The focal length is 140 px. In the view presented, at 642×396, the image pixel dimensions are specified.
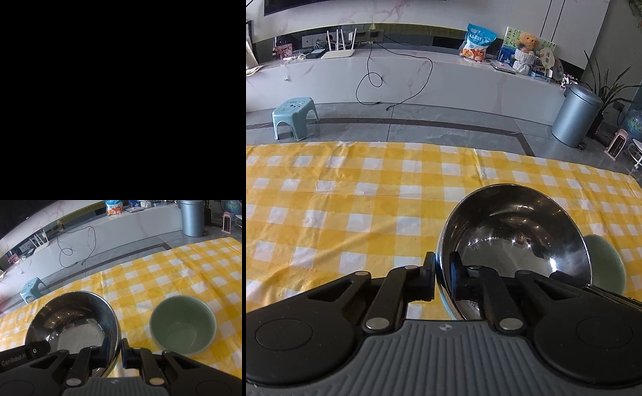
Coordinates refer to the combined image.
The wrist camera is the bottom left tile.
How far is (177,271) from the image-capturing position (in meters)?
0.320

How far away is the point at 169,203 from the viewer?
3.901 feet

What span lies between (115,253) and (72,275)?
0.444 metres

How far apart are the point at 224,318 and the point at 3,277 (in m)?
1.890

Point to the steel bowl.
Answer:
(72, 323)

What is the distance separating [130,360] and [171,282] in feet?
0.823

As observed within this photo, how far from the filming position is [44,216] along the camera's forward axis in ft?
3.842

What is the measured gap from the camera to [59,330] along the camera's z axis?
6.83 inches

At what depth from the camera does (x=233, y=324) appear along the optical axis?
7.53 inches

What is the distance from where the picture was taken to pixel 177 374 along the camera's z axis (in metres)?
0.059

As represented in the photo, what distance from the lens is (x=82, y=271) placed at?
1.233 meters

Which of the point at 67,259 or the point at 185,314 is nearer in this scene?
the point at 185,314

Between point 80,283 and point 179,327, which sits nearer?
point 179,327

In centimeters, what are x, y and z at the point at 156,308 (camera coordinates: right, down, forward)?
(5.2, 1.4, 20.0)

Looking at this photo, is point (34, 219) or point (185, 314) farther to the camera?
point (34, 219)

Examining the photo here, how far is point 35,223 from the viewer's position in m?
1.181

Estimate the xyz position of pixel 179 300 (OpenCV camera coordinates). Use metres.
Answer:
(0.090, 0.002, 0.204)

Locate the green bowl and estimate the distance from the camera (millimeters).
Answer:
[183,323], 213 millimeters

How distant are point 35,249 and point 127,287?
1.441m
